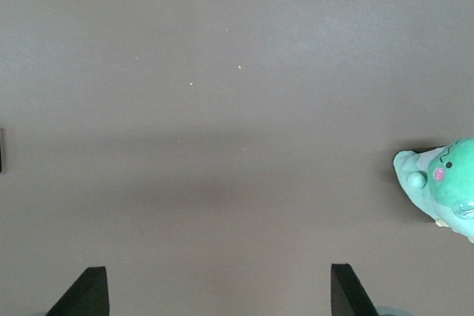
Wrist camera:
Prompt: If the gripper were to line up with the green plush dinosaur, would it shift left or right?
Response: right

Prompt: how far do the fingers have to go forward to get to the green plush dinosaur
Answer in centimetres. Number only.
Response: 27.7

